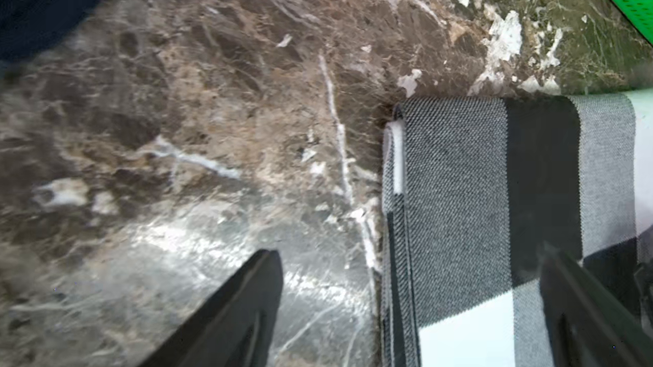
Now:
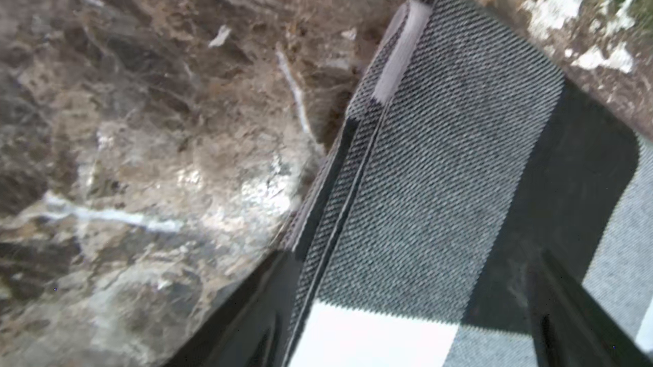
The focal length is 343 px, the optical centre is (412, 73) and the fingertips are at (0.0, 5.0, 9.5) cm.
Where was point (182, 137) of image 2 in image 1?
[251, 107]
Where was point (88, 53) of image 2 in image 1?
[203, 42]
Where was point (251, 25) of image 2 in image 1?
[305, 35]
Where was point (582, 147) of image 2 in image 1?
[539, 135]
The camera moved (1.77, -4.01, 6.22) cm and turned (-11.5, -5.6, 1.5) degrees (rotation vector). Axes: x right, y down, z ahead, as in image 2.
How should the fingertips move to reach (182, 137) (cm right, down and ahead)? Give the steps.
In image 1: (251, 107)
Lens distortion: small
With the camera's turn undone = (251, 107) rotated by (11.5, 5.6, -1.5) degrees = (290, 42)
Parallax in x = 290 - 182 = 108 px
Pixels from centre = 290 - 412 = -122 px
Depth = (focal length * move right - pixels from centre * move ahead) / parallax = (343 * 1.77 - (-122) * 6.22) / 108 = (607.11 - (-758.84)) / 108 = 1365.95 / 108 = 12.6 cm
Right of the camera: about -8.4 cm
Down from the camera: about 2.2 cm
Offset = (right, down, depth) - fingertips = (-8.4, 2.2, 12.6) - (0.0, 5.0, 9.5) = (-8.4, -2.8, 3.1) cm
If I closed now, would that point be between the fingertips? no
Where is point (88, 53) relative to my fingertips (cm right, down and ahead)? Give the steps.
In image 1: (203, 42)
Lens distortion: small
With the camera's turn undone = (203, 42) rotated by (11.5, 5.6, -1.5) degrees = (238, -21)
Parallax in x = 238 - 88 = 150 px
Pixels from centre = 238 - 412 = -174 px
Depth = (focal length * move right - pixels from centre * move ahead) / parallax = (343 * 1.77 - (-174) * 6.22) / 150 = (607.11 - (-1082.28)) / 150 = 1689.39 / 150 = 11.3 cm
Right of the camera = (x - centre x) * depth / focal length = (88 - 412) * 11.3 / 343 = -10.7 cm
Down from the camera = (y - centre y) * depth / focal length = (53 - 73) * 11.3 / 343 = -0.7 cm
Offset = (right, down, depth) - fingertips = (-10.7, -0.7, 11.3) - (0.0, 5.0, 9.5) = (-10.7, -5.7, 1.8) cm
If I closed now, would that point be between the fingertips? no
